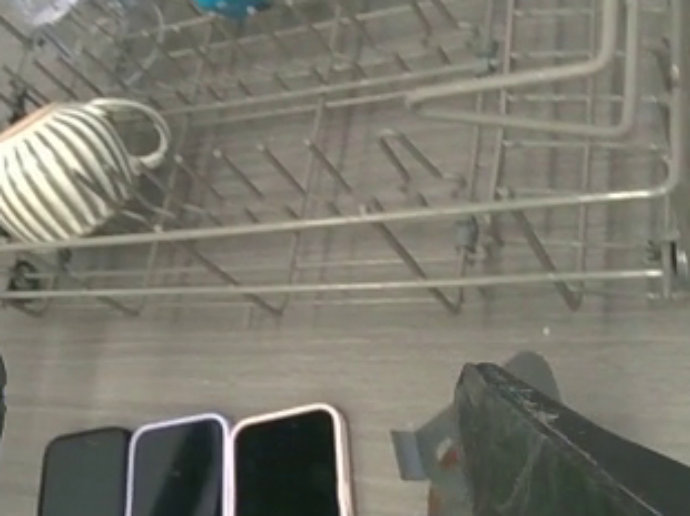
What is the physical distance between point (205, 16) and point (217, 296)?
0.777 ft

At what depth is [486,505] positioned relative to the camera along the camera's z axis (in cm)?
13.2

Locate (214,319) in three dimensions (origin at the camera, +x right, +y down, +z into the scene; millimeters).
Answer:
(-89, 42, 587)

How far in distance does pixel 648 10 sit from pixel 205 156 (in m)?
0.310

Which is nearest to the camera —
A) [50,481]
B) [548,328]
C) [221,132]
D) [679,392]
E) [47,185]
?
[679,392]

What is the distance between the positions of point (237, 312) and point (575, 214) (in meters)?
0.222

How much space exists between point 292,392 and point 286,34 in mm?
277

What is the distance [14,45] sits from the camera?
0.820 meters

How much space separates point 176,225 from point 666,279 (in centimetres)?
34.1

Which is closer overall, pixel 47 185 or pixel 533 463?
pixel 533 463

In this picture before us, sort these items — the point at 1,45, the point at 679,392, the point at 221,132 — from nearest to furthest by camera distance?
the point at 679,392 < the point at 221,132 < the point at 1,45

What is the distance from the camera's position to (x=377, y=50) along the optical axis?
24.33 inches

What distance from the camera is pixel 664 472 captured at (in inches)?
3.79

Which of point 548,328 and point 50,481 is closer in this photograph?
point 548,328

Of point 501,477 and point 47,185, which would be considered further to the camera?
point 47,185

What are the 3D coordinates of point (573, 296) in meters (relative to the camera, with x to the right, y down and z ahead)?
(0.121, 0.021, 0.488)

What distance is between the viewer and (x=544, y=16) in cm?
57.1

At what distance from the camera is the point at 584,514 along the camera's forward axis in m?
0.097

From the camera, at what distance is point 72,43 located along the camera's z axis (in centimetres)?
62.6

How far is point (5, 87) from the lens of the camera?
0.797 meters

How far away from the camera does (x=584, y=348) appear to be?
18.87 inches

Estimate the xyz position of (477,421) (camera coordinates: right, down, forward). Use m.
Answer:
(0.020, 0.025, 0.138)

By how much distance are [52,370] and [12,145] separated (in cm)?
18.6
